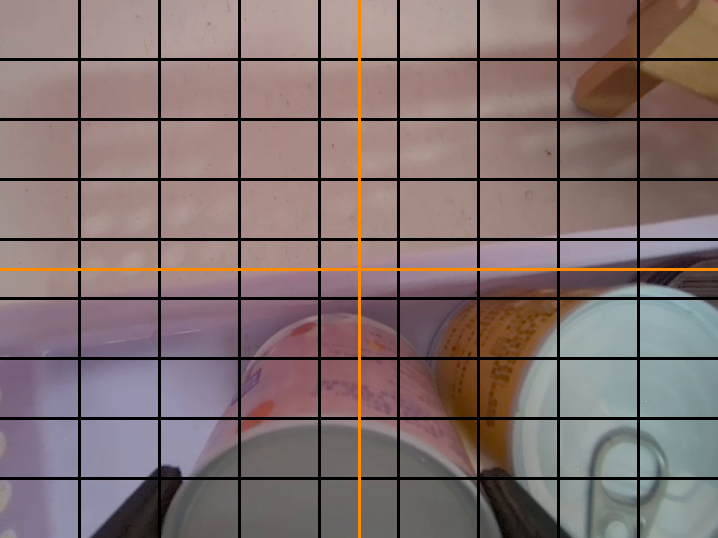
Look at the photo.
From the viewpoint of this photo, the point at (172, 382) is 13.8 cm away.
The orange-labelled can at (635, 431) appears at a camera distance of 10.3 cm.
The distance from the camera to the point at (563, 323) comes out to 10.2 cm.
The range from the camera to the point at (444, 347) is 14.4 cm.
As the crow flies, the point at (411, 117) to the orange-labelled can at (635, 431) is 12.6 cm.
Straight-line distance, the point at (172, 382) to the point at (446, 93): 15.7 cm.
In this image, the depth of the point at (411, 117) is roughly 16.2 cm.
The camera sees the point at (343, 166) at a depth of 15.6 cm.
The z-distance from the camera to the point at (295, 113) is 15.4 cm.
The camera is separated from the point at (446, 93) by 16.5 cm.
